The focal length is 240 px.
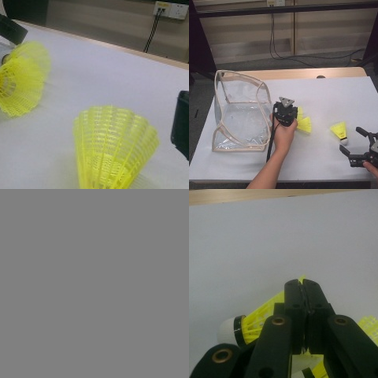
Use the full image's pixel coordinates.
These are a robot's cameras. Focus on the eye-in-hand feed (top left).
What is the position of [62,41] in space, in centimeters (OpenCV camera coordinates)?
(-7.1, -11.6, 50.7)

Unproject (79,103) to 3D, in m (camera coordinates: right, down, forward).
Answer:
(-0.020, 0.011, 0.296)

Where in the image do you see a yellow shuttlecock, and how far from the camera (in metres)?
(31, 54), 0.279 metres

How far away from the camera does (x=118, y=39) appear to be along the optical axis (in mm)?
1669

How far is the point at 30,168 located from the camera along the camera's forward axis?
0.191 m

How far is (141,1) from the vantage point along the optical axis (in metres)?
1.509

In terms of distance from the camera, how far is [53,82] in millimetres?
333

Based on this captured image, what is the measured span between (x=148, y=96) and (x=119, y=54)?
0.524ft

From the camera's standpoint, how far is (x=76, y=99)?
30.1 cm

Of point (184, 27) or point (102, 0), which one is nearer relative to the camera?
point (184, 27)

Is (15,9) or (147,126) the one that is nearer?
(147,126)

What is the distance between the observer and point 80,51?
18.27 inches

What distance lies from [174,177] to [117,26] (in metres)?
1.518

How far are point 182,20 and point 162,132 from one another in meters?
1.353

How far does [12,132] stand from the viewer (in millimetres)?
225

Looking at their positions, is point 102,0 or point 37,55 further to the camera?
point 102,0

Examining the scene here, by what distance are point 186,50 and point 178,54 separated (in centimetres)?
4.7

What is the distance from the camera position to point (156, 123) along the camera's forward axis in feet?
0.934
